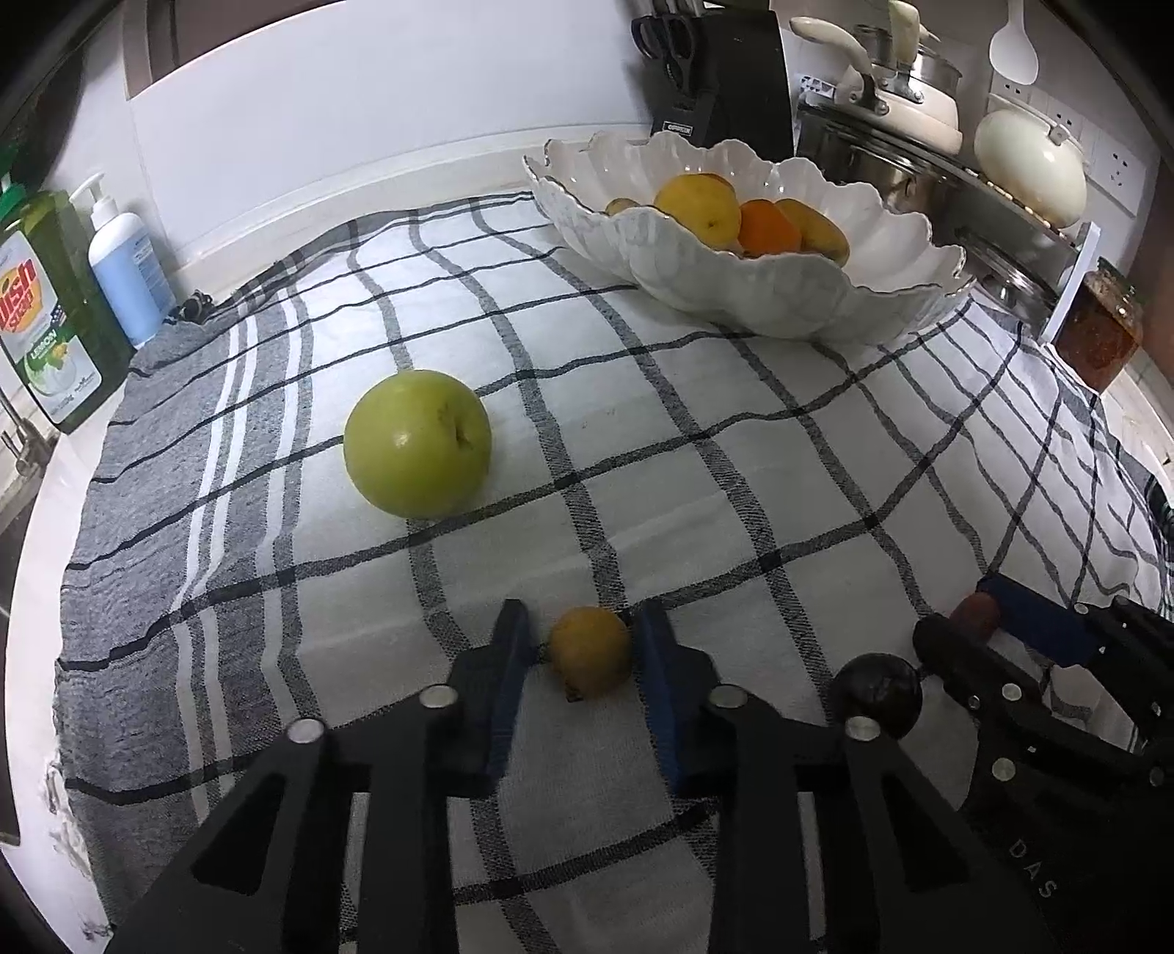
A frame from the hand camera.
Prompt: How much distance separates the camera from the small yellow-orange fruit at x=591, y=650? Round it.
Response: approximately 11 centimeters

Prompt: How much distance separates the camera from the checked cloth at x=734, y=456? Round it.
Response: approximately 17 centimeters

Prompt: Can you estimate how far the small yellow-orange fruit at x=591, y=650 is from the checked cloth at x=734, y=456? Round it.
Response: approximately 10 centimeters

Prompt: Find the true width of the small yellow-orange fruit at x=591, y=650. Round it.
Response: approximately 2 centimeters

